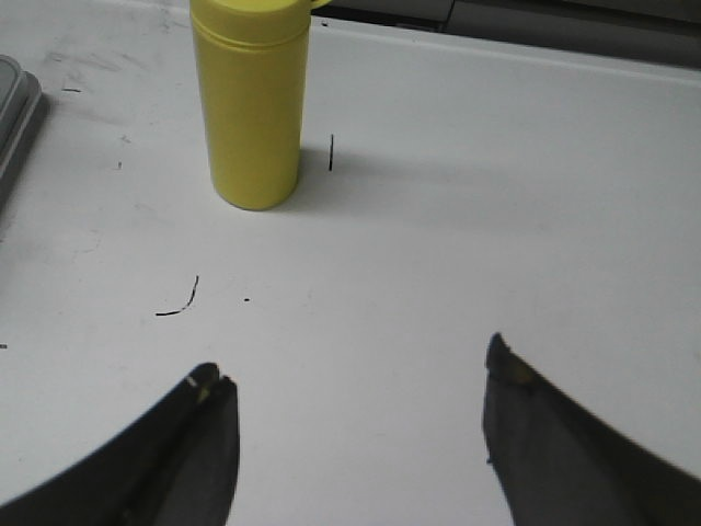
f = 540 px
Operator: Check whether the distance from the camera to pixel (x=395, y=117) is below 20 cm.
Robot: no
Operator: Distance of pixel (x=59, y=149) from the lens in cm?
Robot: 40.1 cm
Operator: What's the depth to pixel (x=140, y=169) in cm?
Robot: 40.3 cm
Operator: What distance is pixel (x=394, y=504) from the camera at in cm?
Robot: 30.8 cm
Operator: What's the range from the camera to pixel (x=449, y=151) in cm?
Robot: 45.8 cm
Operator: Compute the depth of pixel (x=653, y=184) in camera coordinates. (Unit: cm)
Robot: 47.1 cm
